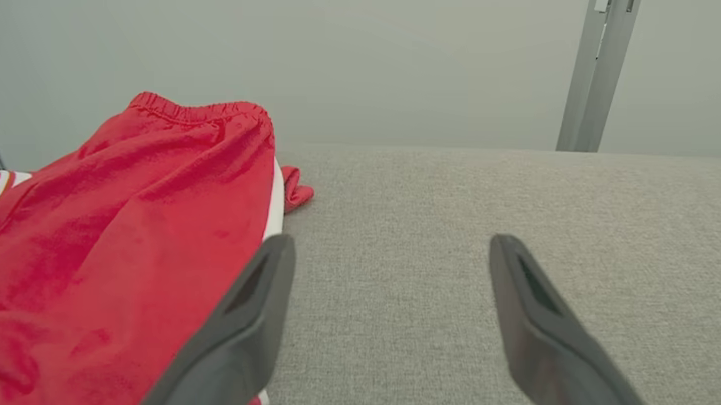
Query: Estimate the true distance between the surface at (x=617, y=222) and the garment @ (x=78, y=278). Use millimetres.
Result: roughly 357 mm
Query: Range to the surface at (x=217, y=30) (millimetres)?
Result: roughly 739 mm
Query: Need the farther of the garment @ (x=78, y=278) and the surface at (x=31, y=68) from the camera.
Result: the surface at (x=31, y=68)
